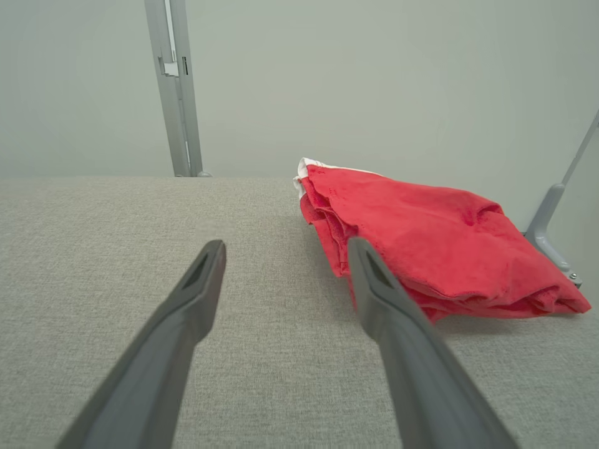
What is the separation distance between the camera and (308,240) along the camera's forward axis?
0.317 metres

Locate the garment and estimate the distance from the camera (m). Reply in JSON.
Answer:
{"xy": [438, 243], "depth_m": 0.229}

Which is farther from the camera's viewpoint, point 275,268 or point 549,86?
point 549,86

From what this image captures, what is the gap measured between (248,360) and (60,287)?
17.0 cm

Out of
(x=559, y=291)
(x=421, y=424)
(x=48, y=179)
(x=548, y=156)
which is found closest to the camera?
(x=421, y=424)

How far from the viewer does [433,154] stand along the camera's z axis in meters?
0.761

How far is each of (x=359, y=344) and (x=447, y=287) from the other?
0.235ft

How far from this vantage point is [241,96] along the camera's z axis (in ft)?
2.088

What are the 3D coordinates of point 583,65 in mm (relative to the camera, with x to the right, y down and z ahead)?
(620, -348, 680)

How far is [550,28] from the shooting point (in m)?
0.627

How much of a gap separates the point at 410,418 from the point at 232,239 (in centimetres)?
25.6

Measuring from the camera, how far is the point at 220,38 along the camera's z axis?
56.9cm

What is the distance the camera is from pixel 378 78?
25.34 inches

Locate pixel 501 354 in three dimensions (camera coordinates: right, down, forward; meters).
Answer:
(0.147, 0.095, 0.232)

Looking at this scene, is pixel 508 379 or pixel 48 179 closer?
pixel 508 379

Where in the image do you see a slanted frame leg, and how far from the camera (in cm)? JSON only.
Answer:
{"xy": [545, 213], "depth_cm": 91.7}

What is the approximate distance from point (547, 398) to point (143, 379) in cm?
26.0

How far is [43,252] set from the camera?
0.871ft

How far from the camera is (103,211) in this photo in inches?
13.03
